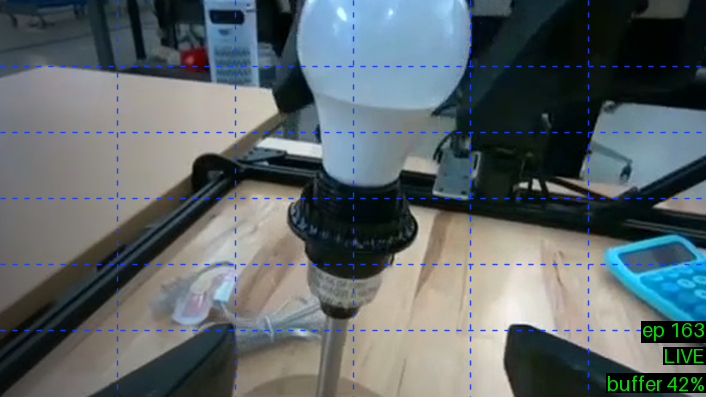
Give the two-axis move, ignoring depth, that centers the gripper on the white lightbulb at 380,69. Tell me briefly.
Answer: 0.004 m right and 0.059 m up, roughly.
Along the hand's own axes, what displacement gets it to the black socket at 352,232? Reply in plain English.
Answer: 0.003 m left, 0.009 m up and 0.057 m forward, relative to the hand.
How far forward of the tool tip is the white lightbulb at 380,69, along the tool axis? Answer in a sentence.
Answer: That'd be 0.044 m.
